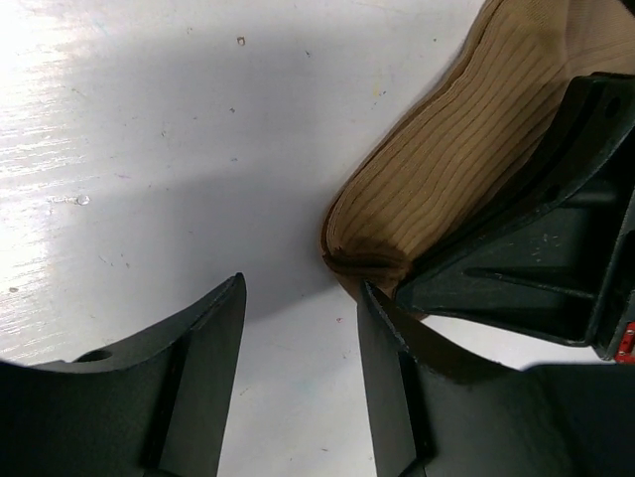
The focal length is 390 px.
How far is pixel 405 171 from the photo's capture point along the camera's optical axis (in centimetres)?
17.3

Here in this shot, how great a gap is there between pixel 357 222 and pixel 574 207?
8.4cm

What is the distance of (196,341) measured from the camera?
0.092 metres

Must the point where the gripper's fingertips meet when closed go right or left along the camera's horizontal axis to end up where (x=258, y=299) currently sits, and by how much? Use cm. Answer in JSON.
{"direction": "left", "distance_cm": 1.9}

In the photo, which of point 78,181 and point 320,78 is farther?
point 320,78

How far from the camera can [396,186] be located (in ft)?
0.570

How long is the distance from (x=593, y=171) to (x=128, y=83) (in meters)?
0.157

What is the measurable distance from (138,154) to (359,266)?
0.100 m

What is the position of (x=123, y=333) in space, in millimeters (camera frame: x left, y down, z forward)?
(73, 35, 145)

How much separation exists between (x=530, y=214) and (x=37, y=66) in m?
0.172

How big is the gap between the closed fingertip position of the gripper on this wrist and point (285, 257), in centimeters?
2.0

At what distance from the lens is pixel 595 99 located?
14.6cm

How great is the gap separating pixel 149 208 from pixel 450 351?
108 mm

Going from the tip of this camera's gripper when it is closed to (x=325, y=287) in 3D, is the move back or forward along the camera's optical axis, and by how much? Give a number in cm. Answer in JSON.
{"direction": "forward", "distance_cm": 3.0}

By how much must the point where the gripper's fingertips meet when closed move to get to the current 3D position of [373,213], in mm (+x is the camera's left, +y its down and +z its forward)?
(-31, -30, 23)

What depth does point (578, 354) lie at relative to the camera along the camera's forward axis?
303mm

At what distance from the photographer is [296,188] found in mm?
157

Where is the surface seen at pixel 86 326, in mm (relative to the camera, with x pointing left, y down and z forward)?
(83, 31, 139)

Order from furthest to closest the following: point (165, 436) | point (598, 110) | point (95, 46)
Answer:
point (598, 110) > point (95, 46) > point (165, 436)

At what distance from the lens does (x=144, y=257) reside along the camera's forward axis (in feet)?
0.459

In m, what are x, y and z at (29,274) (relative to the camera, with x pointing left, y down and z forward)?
(0.094, 0.011, 0.126)

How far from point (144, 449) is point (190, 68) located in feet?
0.363

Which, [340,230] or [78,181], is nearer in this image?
[78,181]

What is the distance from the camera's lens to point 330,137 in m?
0.156

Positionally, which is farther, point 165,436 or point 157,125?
point 157,125

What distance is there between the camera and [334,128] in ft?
0.511

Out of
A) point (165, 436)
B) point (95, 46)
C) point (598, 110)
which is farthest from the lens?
point (598, 110)
